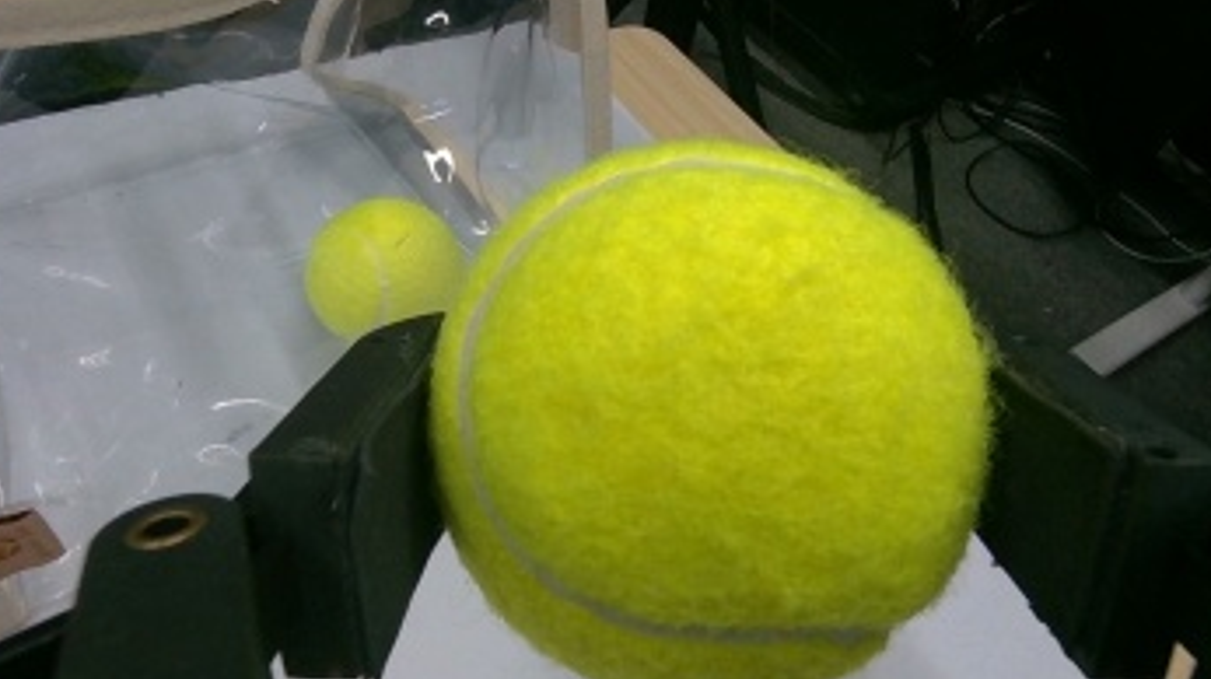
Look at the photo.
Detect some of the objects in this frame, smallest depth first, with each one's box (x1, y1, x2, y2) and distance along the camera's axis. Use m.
black cable: [906, 119, 945, 252]; 1.589 m
black cable: [752, 60, 882, 133]; 1.597 m

